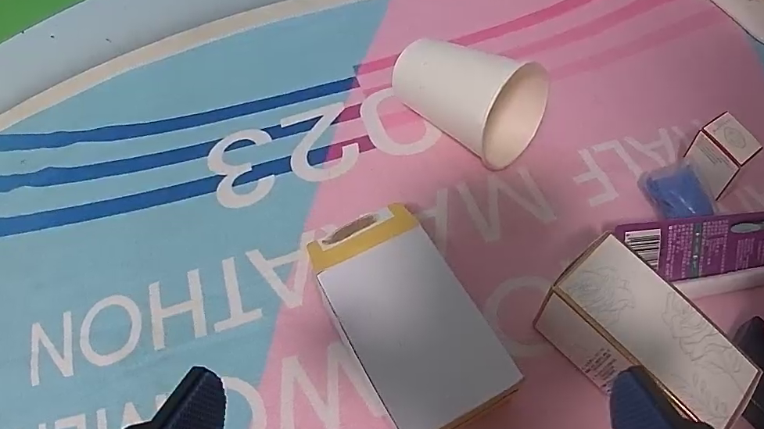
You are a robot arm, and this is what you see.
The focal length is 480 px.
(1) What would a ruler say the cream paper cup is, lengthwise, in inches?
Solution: Approximately 4.0 inches
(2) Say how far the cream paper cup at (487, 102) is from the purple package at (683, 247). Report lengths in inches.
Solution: Approximately 5.7 inches
